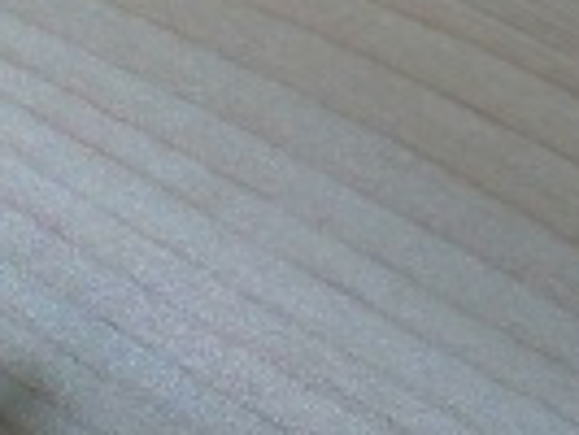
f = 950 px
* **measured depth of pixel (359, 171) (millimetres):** 114
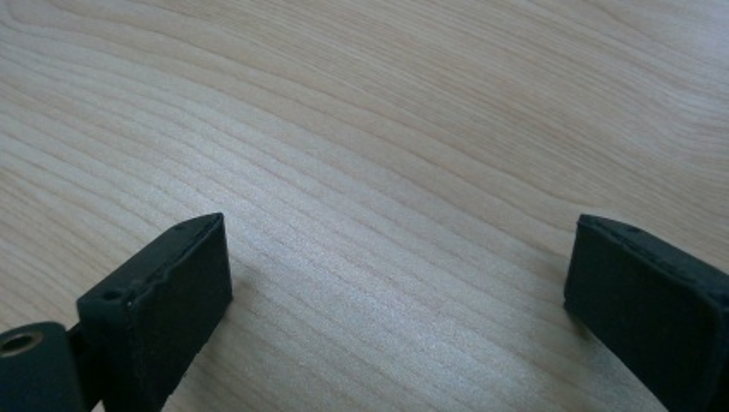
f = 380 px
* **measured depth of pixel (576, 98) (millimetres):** 129
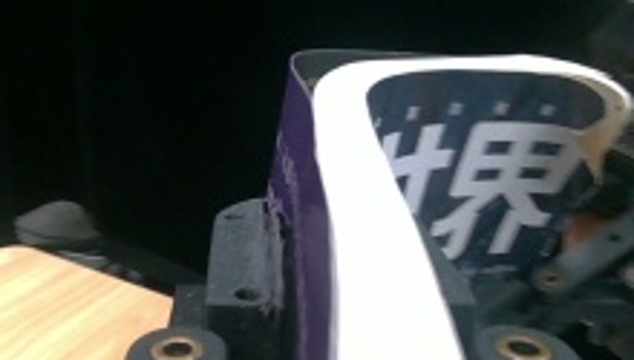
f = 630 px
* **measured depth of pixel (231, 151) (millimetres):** 1349
